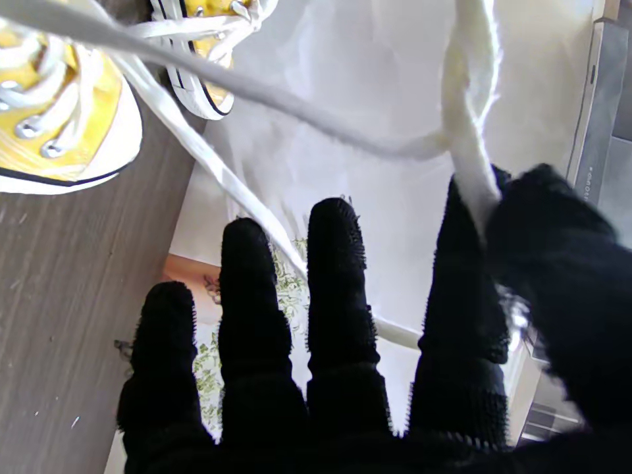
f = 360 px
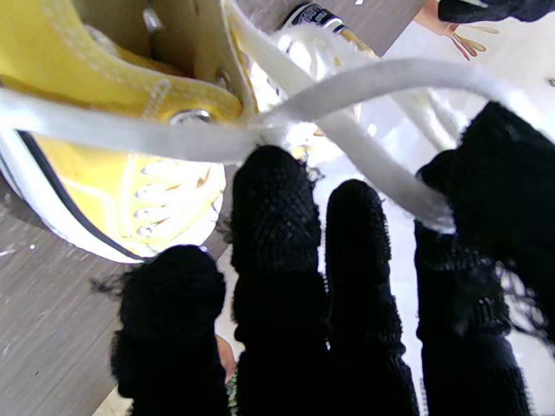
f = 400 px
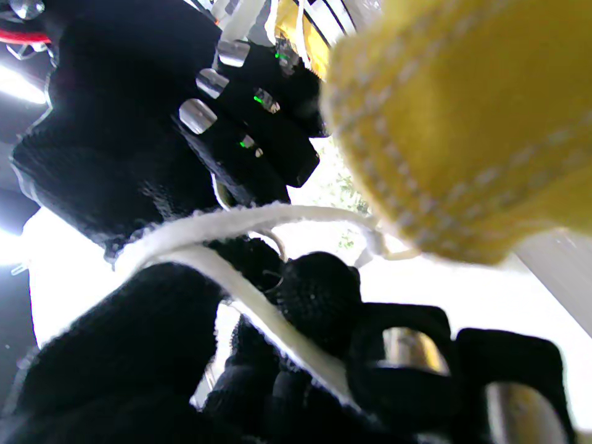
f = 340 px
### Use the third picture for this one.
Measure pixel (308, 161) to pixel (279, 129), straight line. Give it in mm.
~16 millimeters

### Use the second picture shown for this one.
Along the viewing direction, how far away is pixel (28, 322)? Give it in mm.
~257 millimeters

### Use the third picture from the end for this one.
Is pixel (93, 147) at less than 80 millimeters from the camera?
no

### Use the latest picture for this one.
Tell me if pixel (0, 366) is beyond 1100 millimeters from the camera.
yes

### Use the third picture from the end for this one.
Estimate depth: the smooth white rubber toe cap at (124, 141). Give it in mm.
~203 millimeters

